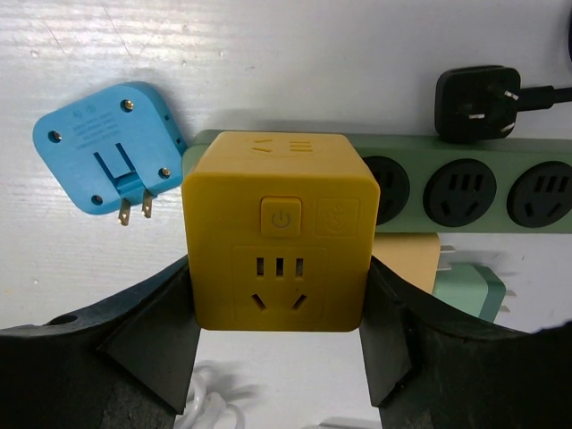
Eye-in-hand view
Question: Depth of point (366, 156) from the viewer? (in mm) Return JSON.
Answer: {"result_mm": 167}

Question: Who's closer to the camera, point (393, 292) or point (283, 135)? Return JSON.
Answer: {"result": "point (393, 292)"}

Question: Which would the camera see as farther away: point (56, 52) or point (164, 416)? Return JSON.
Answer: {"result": "point (56, 52)"}

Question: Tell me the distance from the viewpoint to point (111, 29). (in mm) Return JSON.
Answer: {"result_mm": 163}

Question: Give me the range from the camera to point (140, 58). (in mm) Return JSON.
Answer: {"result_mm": 169}

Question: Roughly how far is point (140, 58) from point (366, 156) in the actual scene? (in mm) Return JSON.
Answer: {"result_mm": 119}

